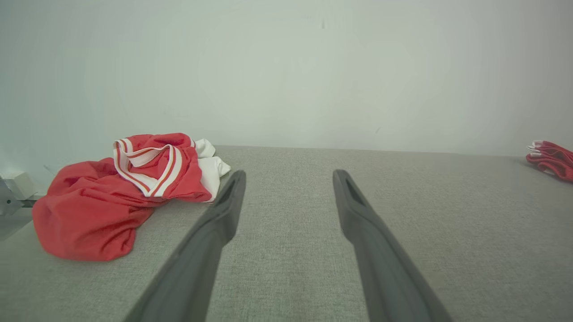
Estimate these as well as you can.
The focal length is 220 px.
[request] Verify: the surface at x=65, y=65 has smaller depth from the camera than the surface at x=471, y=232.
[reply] no
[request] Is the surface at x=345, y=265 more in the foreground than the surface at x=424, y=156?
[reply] yes
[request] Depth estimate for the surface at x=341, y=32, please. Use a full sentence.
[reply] In camera coordinates, the surface at x=341, y=32 has a depth of 0.513 meters.
